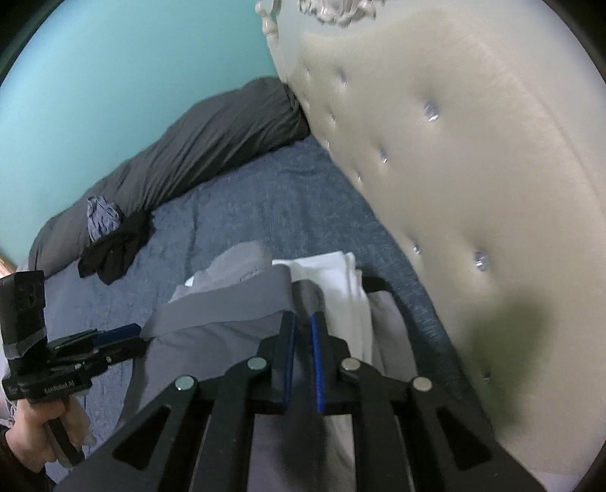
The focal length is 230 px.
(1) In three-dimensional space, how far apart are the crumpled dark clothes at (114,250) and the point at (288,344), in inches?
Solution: They're about 32.0 inches apart.
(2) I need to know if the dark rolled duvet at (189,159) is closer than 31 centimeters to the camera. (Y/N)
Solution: N
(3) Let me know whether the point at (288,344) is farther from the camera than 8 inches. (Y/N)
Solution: N
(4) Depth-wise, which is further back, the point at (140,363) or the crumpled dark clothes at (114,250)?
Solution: the crumpled dark clothes at (114,250)
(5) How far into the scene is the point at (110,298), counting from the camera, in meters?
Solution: The point at (110,298) sits about 0.523 meters away.
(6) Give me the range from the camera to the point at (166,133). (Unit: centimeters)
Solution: 66.7 centimeters.
